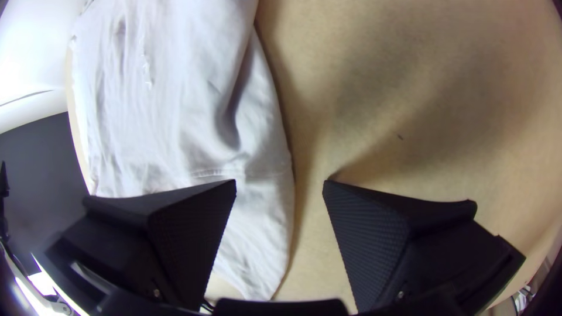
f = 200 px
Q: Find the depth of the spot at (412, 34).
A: The spot at (412, 34) sits about 7.7 cm away.
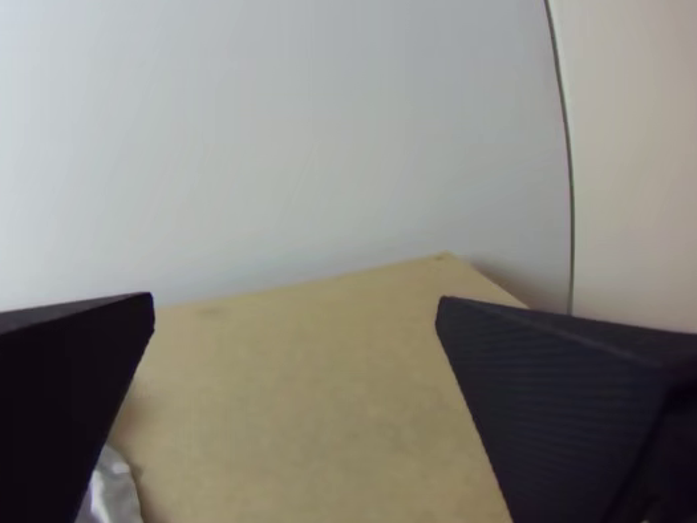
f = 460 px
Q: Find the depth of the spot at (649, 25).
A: The spot at (649, 25) sits about 63.4 cm away.
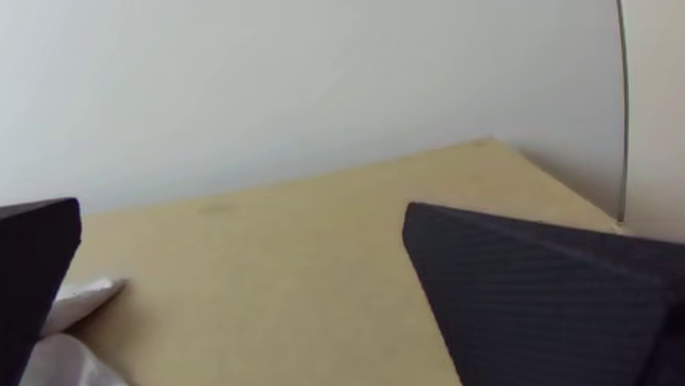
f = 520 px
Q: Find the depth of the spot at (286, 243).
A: The spot at (286, 243) sits about 44.3 cm away.
